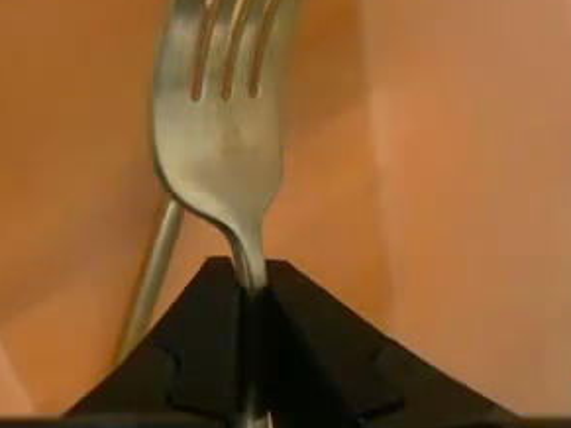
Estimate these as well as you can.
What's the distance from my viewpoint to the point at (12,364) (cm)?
approx. 16.6 cm
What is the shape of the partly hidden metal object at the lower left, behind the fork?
Its visible part is thin, straight and rod-like.
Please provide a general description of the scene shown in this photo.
A metal fork extends upward from between the black jaws of a gripper at the bottom of the view. Behind the fork, part of a thin metal rod or handle is visible against a smooth orange background.
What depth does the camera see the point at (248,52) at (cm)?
approx. 10.0 cm
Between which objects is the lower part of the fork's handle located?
Between the black gripper jaws.
